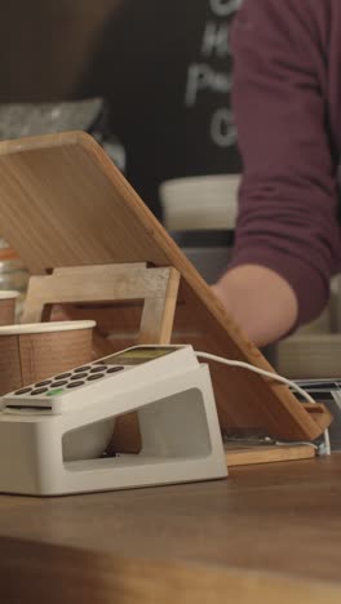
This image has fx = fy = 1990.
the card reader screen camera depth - 4.6ft
